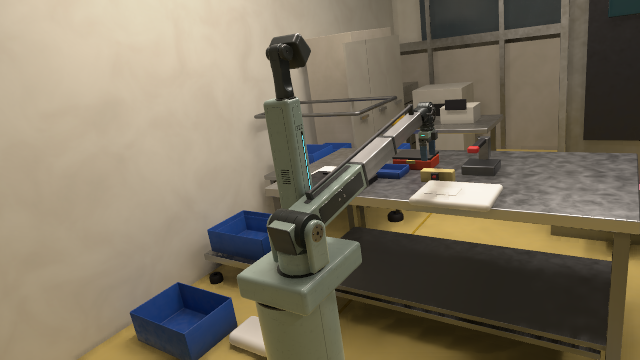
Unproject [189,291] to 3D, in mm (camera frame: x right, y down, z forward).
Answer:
(-835, 713, 2776)

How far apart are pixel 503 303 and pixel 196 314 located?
1.833 metres

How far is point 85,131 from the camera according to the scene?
2485 millimetres

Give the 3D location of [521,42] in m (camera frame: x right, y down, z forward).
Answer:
(2.264, -1.545, 4.875)

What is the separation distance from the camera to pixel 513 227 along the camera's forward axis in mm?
3338

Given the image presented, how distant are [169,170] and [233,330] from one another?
115.6 centimetres

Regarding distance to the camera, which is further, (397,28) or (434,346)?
(397,28)

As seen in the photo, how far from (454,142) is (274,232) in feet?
12.695

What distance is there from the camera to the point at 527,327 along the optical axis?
1893 millimetres

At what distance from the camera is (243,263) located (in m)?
2.891

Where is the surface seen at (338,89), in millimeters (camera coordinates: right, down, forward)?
(166, -813, 3901)

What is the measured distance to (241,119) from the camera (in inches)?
137.84

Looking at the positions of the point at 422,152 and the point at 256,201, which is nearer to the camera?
the point at 422,152

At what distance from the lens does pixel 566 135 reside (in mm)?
2920

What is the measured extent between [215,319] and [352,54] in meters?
2.393

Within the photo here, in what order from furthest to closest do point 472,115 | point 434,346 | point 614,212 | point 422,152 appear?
point 472,115 > point 434,346 > point 422,152 > point 614,212

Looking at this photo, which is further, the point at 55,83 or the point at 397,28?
the point at 397,28

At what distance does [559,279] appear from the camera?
2.197 m

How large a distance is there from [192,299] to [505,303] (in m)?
1.857

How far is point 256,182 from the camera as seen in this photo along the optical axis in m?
3.689

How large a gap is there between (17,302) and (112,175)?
2.708 feet

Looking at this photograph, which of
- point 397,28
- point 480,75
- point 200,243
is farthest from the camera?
point 397,28

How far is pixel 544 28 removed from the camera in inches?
184.10
